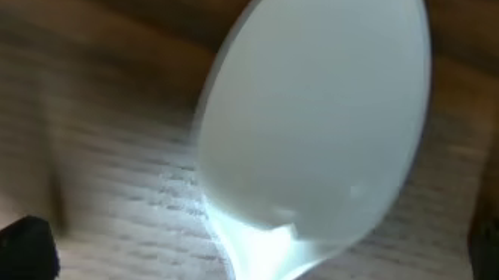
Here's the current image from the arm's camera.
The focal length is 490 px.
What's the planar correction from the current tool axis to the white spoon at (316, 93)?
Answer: Right 1.1 centimetres; up 3.0 centimetres.
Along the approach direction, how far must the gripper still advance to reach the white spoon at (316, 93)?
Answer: 0.8 centimetres.
